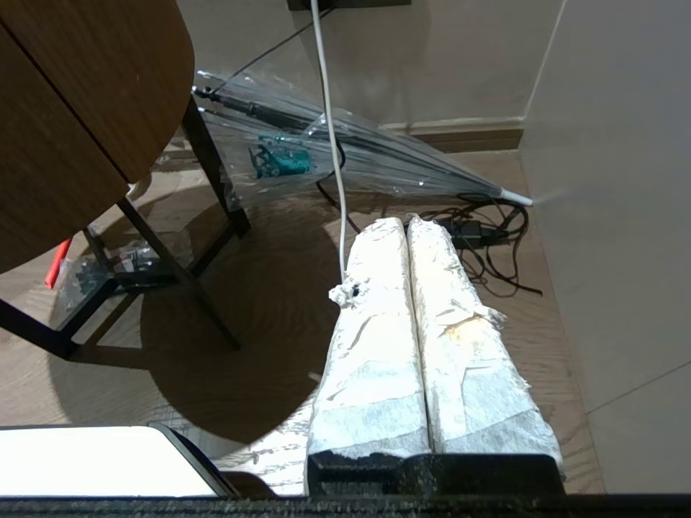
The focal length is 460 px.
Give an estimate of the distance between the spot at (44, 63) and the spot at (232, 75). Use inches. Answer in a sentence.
Between the spot at (44, 63) and the spot at (232, 75), the distance is 20.0 inches.
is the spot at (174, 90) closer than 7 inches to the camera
no
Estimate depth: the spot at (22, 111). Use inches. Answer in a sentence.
The spot at (22, 111) lies at roughly 11.2 inches from the camera.
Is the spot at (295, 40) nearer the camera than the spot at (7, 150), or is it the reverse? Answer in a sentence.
Of the two, the spot at (295, 40) and the spot at (7, 150), the one nearest the camera is the spot at (7, 150).
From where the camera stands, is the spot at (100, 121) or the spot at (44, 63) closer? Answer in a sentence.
In the depth comparison of the spot at (100, 121) and the spot at (44, 63), the closer one is the spot at (44, 63).
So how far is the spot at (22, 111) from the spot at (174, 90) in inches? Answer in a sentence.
The distance of the spot at (22, 111) from the spot at (174, 90) is about 5.0 inches.
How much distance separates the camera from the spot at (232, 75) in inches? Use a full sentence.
The camera's distance to the spot at (232, 75) comes out to 29.5 inches.
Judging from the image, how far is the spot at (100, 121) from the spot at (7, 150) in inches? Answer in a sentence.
Measured in 3D, the distance from the spot at (100, 121) to the spot at (7, 150) is 2.4 inches.
